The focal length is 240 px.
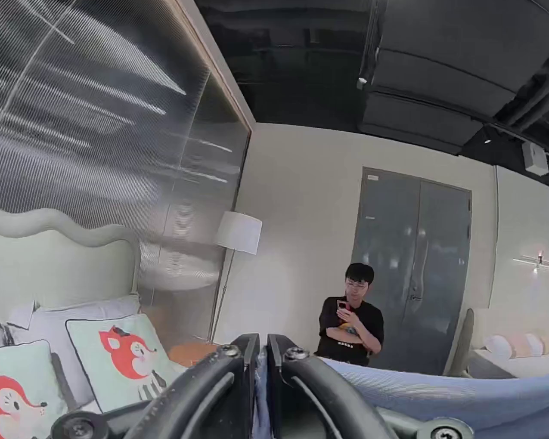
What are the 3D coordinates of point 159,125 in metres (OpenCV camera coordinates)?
(-0.707, -0.599, 1.354)

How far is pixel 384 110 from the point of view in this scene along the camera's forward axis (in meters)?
2.249

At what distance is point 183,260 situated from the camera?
1.831 m

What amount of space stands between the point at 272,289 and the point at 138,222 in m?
1.654

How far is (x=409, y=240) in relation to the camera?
2448 millimetres

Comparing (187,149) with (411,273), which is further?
(411,273)

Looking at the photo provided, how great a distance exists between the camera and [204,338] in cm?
224.3

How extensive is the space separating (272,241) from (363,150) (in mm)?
1501

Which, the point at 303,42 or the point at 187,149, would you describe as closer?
the point at 187,149

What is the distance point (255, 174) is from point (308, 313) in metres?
1.686

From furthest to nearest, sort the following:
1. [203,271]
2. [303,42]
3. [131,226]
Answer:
[303,42]
[203,271]
[131,226]

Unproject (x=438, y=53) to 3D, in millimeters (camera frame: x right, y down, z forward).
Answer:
(1222, -1256, 1285)

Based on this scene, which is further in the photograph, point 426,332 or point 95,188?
point 426,332

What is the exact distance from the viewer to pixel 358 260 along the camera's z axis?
2507mm

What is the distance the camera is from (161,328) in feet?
5.099

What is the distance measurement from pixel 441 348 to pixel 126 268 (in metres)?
3.157

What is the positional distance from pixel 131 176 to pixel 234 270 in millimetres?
1720

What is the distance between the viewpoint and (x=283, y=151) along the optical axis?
2879mm

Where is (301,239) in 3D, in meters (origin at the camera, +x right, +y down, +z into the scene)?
(0.293, 0.215, 2.626)

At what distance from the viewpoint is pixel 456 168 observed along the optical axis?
8.118 ft

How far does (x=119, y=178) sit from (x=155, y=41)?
33.98 inches

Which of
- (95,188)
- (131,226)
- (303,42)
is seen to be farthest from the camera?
(303,42)

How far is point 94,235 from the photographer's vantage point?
0.927 meters
